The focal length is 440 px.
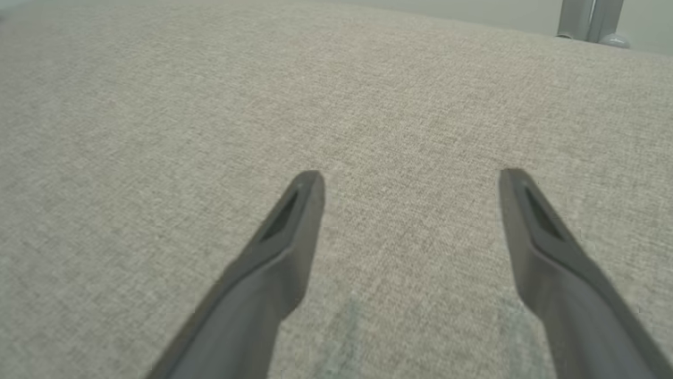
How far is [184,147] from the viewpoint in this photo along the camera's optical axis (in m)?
0.211

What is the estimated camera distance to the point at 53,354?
0.146 meters

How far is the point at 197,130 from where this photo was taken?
22.0 centimetres

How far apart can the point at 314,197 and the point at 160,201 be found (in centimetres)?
10.5

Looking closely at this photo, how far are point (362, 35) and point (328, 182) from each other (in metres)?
0.153

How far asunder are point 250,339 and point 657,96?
22.4 centimetres

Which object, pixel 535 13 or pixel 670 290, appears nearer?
pixel 670 290

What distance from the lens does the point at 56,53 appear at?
12.83 inches

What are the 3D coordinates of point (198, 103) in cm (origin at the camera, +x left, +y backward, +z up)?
(7.2, -24.1, 4.6)

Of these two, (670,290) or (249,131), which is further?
(249,131)

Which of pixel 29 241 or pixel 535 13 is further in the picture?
pixel 535 13

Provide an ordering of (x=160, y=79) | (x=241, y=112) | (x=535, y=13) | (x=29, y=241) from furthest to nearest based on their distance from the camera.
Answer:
(x=535, y=13)
(x=160, y=79)
(x=241, y=112)
(x=29, y=241)

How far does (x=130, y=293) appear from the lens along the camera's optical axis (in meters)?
0.156

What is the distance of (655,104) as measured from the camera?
0.192 meters

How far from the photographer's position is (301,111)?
21.9 centimetres

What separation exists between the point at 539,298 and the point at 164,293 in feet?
0.387

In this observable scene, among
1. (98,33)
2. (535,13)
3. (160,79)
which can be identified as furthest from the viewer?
(535,13)

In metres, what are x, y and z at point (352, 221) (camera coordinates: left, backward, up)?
(-0.006, -0.161, -0.011)

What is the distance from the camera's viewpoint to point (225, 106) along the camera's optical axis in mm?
234

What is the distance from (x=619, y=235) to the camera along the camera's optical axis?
0.138 m

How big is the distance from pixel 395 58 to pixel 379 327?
0.172 metres

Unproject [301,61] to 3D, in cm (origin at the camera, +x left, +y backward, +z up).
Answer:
(2.1, -26.4, 7.7)

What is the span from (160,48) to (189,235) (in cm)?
18.7
